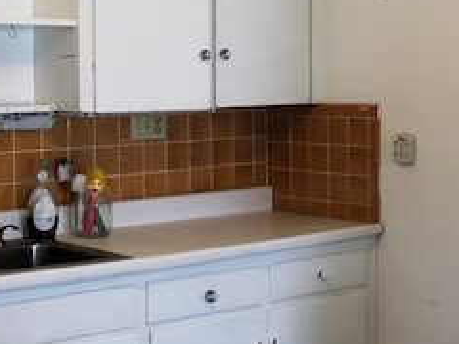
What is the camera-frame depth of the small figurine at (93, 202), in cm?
345.3
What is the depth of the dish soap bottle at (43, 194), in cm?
333.8
